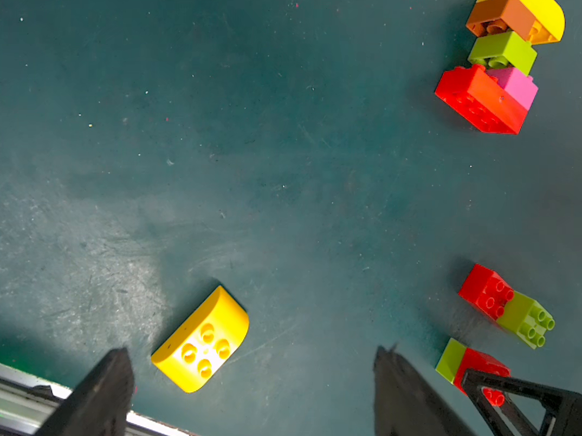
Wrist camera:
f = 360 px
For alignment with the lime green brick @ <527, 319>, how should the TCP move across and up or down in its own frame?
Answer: 22.4cm to the right, then 15.2cm down
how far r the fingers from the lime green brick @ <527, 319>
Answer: roughly 31.0cm
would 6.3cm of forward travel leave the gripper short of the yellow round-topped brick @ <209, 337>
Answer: yes
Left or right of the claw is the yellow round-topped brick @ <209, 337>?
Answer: left
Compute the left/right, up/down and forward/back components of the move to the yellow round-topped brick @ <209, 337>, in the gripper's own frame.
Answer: 3.0cm to the left, then 10.7cm down, then 10.0cm forward
